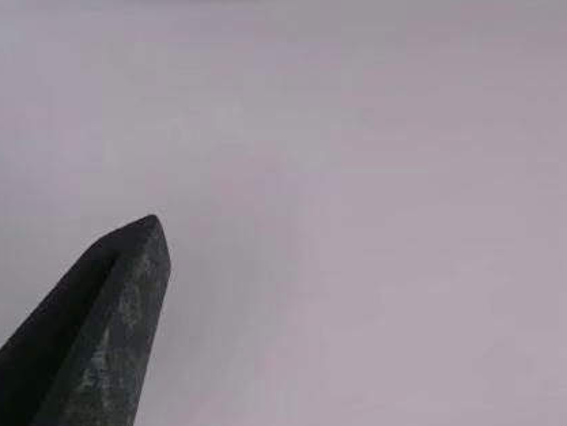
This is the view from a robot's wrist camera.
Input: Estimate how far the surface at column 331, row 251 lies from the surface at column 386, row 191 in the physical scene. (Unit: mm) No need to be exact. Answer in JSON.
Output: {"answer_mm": 33}
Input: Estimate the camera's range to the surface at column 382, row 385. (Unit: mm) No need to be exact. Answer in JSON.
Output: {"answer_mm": 333}
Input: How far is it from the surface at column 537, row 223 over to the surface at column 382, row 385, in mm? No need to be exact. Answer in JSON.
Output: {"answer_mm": 90}
